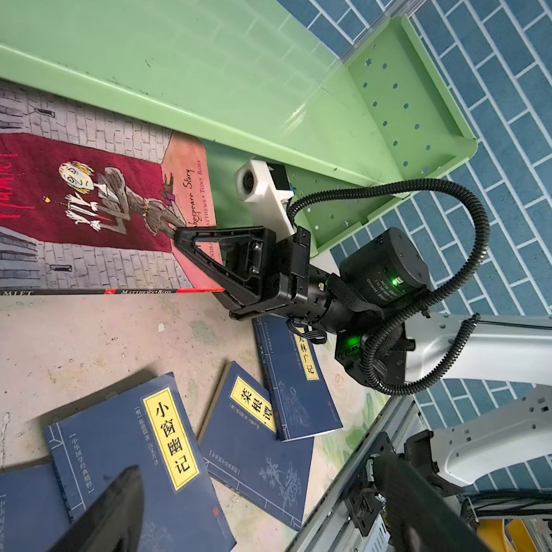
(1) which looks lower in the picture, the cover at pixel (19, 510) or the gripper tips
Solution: In the picture, the cover at pixel (19, 510) appears lower than the gripper tips.
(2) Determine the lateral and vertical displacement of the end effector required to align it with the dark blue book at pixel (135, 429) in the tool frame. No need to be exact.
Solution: Aligning the claw with the dark blue book at pixel (135, 429) in the gripper's own frame takes 0.13 meters to the left and 0.18 meters down.
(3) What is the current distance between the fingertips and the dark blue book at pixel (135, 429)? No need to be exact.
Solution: It's 0.28 meters.
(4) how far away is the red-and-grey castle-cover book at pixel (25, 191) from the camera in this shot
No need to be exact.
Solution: Roughly 0.22 meters.
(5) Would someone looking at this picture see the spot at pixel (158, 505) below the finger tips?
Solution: Yes.
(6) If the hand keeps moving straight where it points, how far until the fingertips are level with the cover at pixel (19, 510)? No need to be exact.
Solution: The cover at pixel (19, 510) is 0.10 meters ahead.
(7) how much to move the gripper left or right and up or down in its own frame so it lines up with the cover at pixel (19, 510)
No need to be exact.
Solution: The sideways and vertical offset from the gripper's axis to the cover at pixel (19, 510) is 0.19 meters to the left and 0.17 meters down.
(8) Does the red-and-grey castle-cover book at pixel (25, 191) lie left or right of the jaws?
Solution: Left for the red-and-grey castle-cover book at pixel (25, 191).
